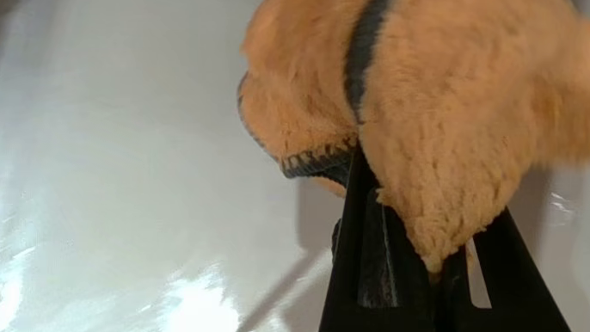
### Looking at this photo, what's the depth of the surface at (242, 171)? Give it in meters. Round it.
0.28 m

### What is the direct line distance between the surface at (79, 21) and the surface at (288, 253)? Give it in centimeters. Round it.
15 cm

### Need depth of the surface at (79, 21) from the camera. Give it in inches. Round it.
11 in

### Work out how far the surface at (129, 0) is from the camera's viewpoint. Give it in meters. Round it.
0.28 m

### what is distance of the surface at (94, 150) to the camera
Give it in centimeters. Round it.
28 cm

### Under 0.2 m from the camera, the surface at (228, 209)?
no

